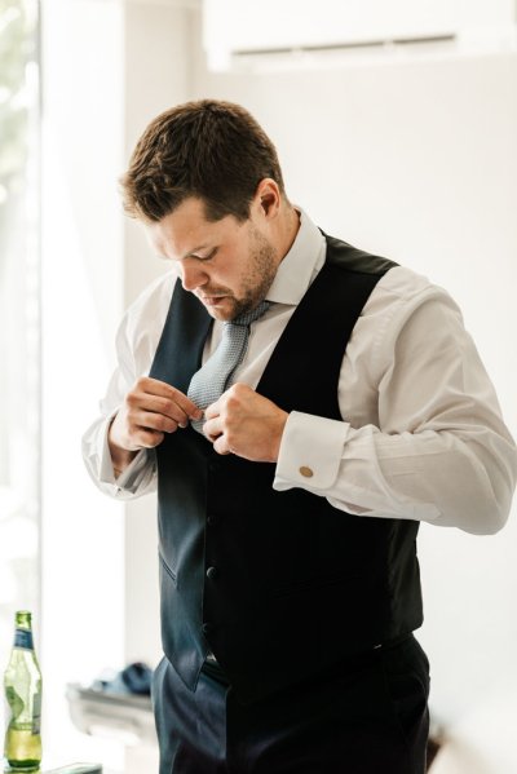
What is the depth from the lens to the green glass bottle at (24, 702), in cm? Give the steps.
Opposite edges: (22, 611), (22, 772)
True size across the line of sight ≈ 20.0 cm
Size in the image = 772 − 611 = 161 px
Focal length ≈ 1860 px
Depth = focal length × true size ÷ size in the image = 1860 × 20.0 ÷ 161 = 231.1 cm
